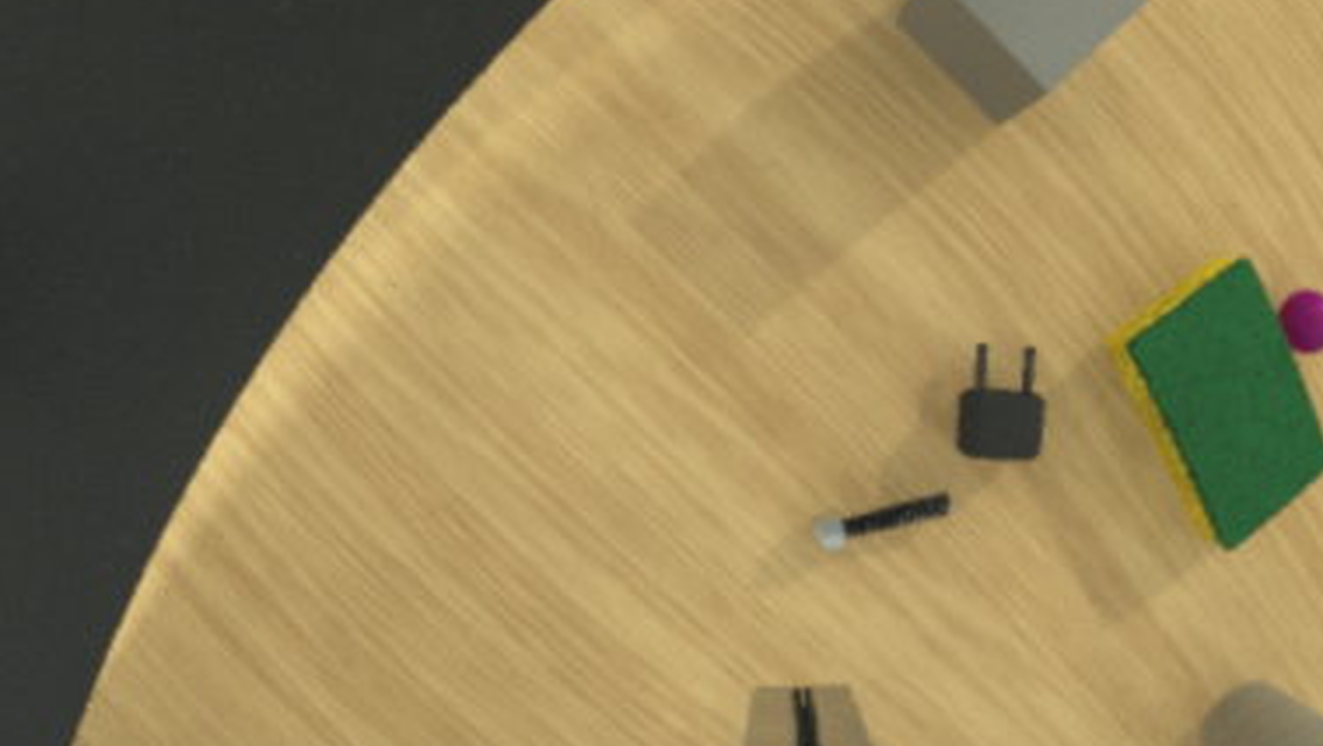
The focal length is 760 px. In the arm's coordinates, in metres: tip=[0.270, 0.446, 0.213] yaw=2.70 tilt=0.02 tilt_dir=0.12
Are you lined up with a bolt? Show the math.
Bolt: at (876, 520)
Where the gripper would land: (787, 524)
Error right in the picture ≈ 0.033 m
Error up in the picture ≈ 0.005 m
Picture right, in the arm's axes = (cos(yaw), sin(yaw)) = (cos(2.70), sin(2.70)) = (-0.904, 0.427)
Picture up, in the arm's axes = (-sin(yaw), cos(yaw)) = (-0.427, -0.904)
Move = error right · picture right + error up · picture up = 0.033 · (-0.904, 0.427) + 0.005 · (-0.427, -0.904) = (-0.032, 0.010) m
New position = tip + move = (0.270, 0.446) + (-0.032, 0.010) = (0.238, 0.456) m
Distance to move = √((-0.032)² + 0.010²) = 0.034 m
Lined up (within 0.02 m)? 0.034 ≥ 0.02, so no
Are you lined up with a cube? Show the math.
Cube: at (1020, 1)
Where the gripper would land: (787, 524)
Error right in the picture ≈ 0.073 m
Error up in the picture ≈ 0.186 m
Picture right, in the arm's axes = (cos(yaw), sin(yaw)) = (cos(2.70), sin(2.70)) = (-0.904, 0.427)
Picture up, in the arm's axes = (-sin(yaw), cos(yaw)) = (-0.427, -0.904)
Move = error right · picture right + error up · picture up = 0.073 · (-0.904, 0.427) + 0.186 · (-0.427, -0.904) = (-0.145, -0.137) m
New position = tip + move = (0.270, 0.446) + (-0.145, -0.137) = (0.125, 0.309) m
Distance to move = √((-0.145)² + (-0.137)²) = 0.199 m
Lined up (within 0.02 m)? 0.199 ≥ 0.02, so no
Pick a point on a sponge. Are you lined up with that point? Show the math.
Sponge: at (1223, 401)
Where the gripper would land: (787, 524)
Error right in the picture ≈ 0.169 m
Error up in the picture ≈ 0.054 m
Picture right, in the arm's axes = (cos(yaw), sin(yaw)) = (cos(2.70), sin(2.70)) = (-0.904, 0.427)
Picture up, in the arm's axes = (-sin(yaw), cos(yaw)) = (-0.427, -0.904)
Move = error right · picture right + error up · picture up = 0.169 · (-0.904, 0.427) + 0.054 · (-0.427, -0.904) = (-0.176, 0.023) m
New position = tip + move = (0.270, 0.446) + (-0.176, 0.023) = (0.094, 0.469) m
Distance to move = √((-0.176)² + 0.023²) = 0.177 m
Lined up (within 0.02 m)? 0.177 ≥ 0.02, so no
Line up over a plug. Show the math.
Plug: at (1002, 415)
Where the gripper would land: (787, 524)
Error right in the picture ≈ 0.078 m
Error up in the picture ≈ 0.047 m
Picture right, in the arm's axes = (cos(yaw), sin(yaw)) = (cos(2.70), sin(2.70)) = (-0.904, 0.427)
Picture up, in the arm's axes = (-sin(yaw), cos(yaw)) = (-0.427, -0.904)
Move = error right · picture right + error up · picture up = 0.078 · (-0.904, 0.427) + 0.047 · (-0.427, -0.904) = (-0.091, -0.009) m
New position = tip + move = (0.270, 0.446) + (-0.091, -0.009) = (0.179, 0.437) m
Distance to move = √((-0.091)² + (-0.009)²) = 0.091 m
Lined up before the move (within 0.02 m)? 0.091 ≥ 0.02, so no
